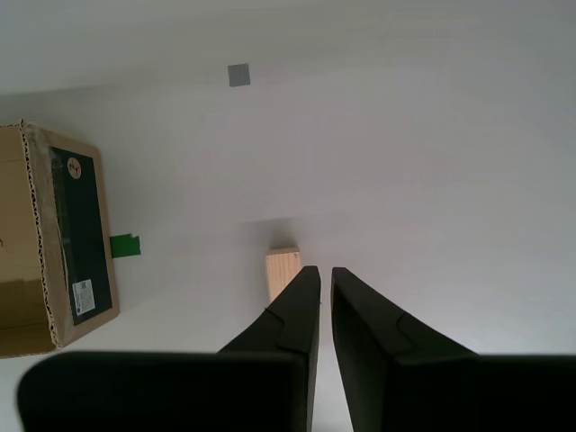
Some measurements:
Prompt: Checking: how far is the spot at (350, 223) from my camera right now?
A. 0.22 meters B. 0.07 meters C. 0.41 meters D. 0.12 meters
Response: C.

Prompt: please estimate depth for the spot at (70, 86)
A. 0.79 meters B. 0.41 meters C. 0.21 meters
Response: B.

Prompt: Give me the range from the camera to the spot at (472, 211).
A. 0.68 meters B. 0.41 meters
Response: B.

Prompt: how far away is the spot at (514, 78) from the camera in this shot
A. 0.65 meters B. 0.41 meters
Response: B.

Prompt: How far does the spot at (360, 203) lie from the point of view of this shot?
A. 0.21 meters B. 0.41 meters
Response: B.

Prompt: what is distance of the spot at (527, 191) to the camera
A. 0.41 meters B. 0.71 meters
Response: A.

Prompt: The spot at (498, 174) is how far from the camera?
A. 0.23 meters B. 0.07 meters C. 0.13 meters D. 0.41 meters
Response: D.

